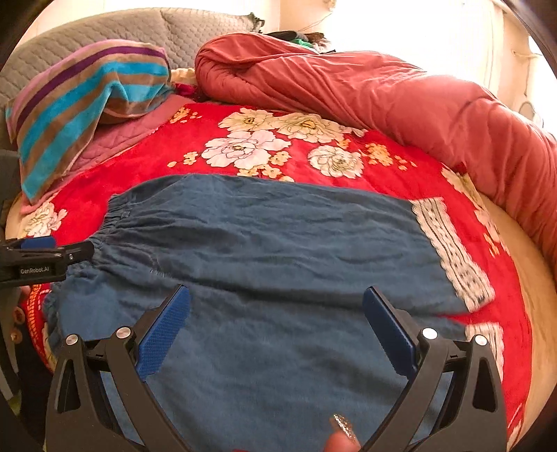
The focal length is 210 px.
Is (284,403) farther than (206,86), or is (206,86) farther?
(206,86)

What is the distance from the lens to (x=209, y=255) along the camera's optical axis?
19.9 cm

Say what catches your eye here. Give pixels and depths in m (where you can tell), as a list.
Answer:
- striped towel (87,104)
- rolled coral quilt (366,90): 0.430 m
- white lace-trimmed cuffs (449,250)
- red floral plush blanket (167,150): 0.384 m
- elastic waistband (115,218): 0.228 m

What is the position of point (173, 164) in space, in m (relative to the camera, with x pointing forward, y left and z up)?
(0.339, 0.182, 0.115)

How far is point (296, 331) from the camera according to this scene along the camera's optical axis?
156 mm

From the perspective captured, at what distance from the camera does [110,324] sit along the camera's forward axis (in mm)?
134

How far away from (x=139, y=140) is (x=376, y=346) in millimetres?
663

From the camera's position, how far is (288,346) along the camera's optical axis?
5.79 inches

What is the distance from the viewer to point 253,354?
141 mm

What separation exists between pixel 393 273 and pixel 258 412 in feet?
0.621

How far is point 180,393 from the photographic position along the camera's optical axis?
0.360 ft

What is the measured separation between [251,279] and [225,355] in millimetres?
68

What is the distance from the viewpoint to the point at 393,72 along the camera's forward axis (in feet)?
1.473

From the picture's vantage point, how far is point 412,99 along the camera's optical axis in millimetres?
385

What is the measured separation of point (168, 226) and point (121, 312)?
10.3 cm

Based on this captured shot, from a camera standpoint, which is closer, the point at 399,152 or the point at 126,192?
the point at 126,192

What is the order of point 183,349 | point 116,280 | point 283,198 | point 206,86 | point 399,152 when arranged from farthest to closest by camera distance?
point 206,86, point 399,152, point 283,198, point 116,280, point 183,349

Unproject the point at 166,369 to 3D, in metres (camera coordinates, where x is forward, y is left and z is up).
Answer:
(0.121, 0.084, -0.107)
